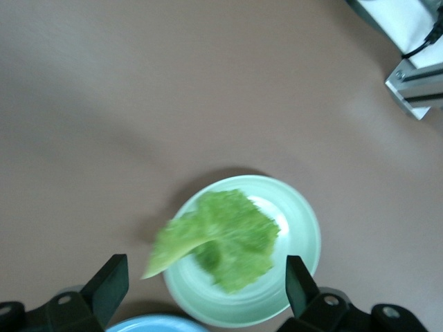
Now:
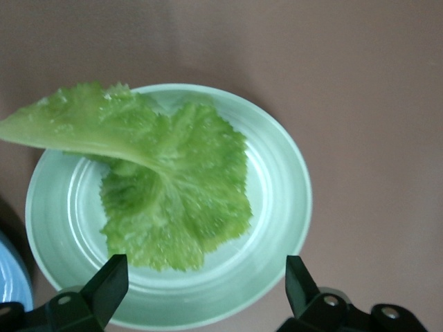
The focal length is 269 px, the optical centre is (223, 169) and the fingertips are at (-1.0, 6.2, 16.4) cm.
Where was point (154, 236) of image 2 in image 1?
[236, 268]
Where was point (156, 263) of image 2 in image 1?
[250, 279]
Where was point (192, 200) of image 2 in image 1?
[239, 238]
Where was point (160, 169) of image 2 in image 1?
[213, 237]
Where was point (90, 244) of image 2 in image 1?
[212, 295]
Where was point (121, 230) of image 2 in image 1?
[219, 277]
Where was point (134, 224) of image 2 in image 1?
[222, 270]
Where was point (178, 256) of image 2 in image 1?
[257, 268]
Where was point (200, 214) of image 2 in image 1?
[249, 240]
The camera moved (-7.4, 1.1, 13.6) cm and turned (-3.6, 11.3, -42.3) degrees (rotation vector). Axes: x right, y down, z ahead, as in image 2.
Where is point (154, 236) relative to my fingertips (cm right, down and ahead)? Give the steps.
Match in image 1: (236, 268)
Lens distortion: small
Corrected for the turn = (236, 268) rotated by (3.6, -11.3, 42.3) degrees = (122, 218)
Shift in x = 122 - 154 = -32 px
Pixels from centre = 122 - 223 = -101 px
Depth = (focal length × move right - pixels from centre × move ahead) / shift = (269 × (-7.4) - (-101) × 13.6) / (-32) = (-1990.6 - (-1373.6)) / (-32) = -617 / (-32) = 19.3 cm
Right of the camera = (x - centre x) × depth / focal length = (154 - 223) × 19.3 / 269 = -5.0 cm
Down from the camera = (y - centre y) × depth / focal length = (236 - 169) × 19.3 / 269 = 4.8 cm
From the fingertips = (right, down, depth) - fingertips = (-5.0, 4.8, 19.3) - (-1.0, 6.2, 16.4) = (-4.0, -1.4, 2.9) cm
If I closed now, would that point be between the fingertips? no
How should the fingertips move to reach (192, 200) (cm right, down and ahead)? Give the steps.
Match in image 1: (239, 238)
Lens distortion: small
Corrected for the turn = (239, 238) rotated by (3.6, -11.3, 42.3) degrees = (145, 197)
Shift in x = 145 - 192 = -47 px
Pixels from centre = 145 - 223 = -78 px
Depth = (focal length × move right - pixels from centre × move ahead) / shift = (269 × (-7.4) - (-78) × 13.6) / (-47) = (-1990.6 - (-1060.8)) / (-47) = -929.8 / (-47) = 19.8 cm
Right of the camera = (x - centre x) × depth / focal length = (192 - 223) × 19.8 / 269 = -2.3 cm
Down from the camera = (y - centre y) × depth / focal length = (200 - 169) × 19.8 / 269 = 2.3 cm
From the fingertips = (right, down, depth) - fingertips = (-2.3, 2.3, 19.8) - (-1.0, 6.2, 16.4) = (-1.3, -3.9, 3.4) cm
If I closed now, would that point be between the fingertips? no
